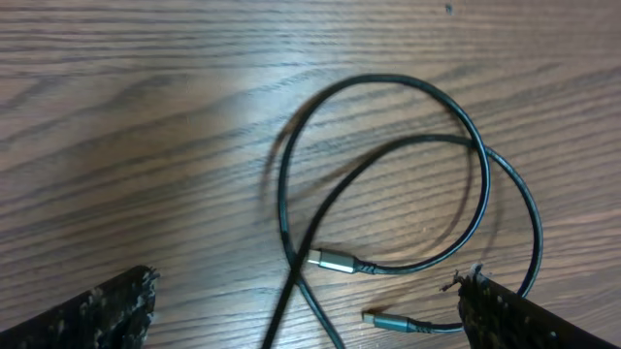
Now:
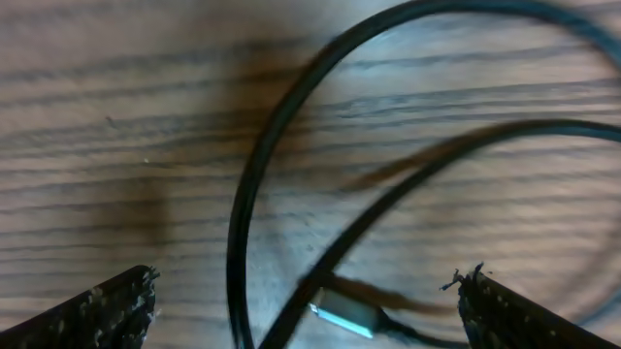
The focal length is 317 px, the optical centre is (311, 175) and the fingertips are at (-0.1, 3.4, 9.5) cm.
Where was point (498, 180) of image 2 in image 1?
[399, 171]
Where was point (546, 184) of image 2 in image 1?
[424, 169]
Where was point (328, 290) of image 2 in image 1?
[323, 252]
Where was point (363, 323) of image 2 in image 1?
[347, 265]
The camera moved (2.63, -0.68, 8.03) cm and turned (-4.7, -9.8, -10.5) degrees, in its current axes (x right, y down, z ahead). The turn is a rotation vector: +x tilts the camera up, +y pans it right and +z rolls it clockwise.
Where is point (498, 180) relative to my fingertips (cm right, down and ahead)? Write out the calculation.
Same point in image 1: (399, 171)
Lens distortion: small
With the camera's turn undone = (399, 171) rotated by (4.7, 9.8, 10.5) degrees = (463, 166)
Shift in x = 463 - 498 = -35 px
Pixels from centre = 463 - 311 = 152 px
Depth = (focal length * move right - pixels from centre * move ahead) / shift = (317 * 2.63 - 152 * 8.03) / (-35) = (833.71 - 1220.56) / (-35) = -386.85 / (-35) = 11.1 cm
Right of the camera = (x - centre x) * depth / focal length = (498 - 311) * 11.1 / 317 = 6.5 cm
Down from the camera = (y - centre y) * depth / focal length = (180 - 175) * 11.1 / 317 = 0.2 cm
Offset = (right, down, depth) - fingertips = (6.5, 0.2, 11.1) - (-0.1, 3.4, 9.5) = (6.6, -3.2, 1.6) cm
Between the fingers? no
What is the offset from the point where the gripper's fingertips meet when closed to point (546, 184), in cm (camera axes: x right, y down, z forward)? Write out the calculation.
Same point in image 1: (424, 169)
Lens distortion: small
With the camera's turn undone = (424, 169) rotated by (4.7, 9.8, 10.5) degrees = (491, 169)
Shift in x = 491 - 546 = -55 px
Pixels from centre = 491 - 311 = 180 px
Depth = (focal length * move right - pixels from centre * move ahead) / shift = (317 * 2.63 - 180 * 8.03) / (-55) = (833.71 - 1445.4) / (-55) = -611.69 / (-55) = 11.1 cm
Right of the camera = (x - centre x) * depth / focal length = (546 - 311) * 11.1 / 317 = 8.2 cm
Down from the camera = (y - centre y) * depth / focal length = (184 - 175) * 11.1 / 317 = 0.3 cm
Offset = (right, down, depth) - fingertips = (8.2, 0.3, 11.1) - (-0.1, 3.4, 9.5) = (8.3, -3.1, 1.6) cm
Between the fingers? no
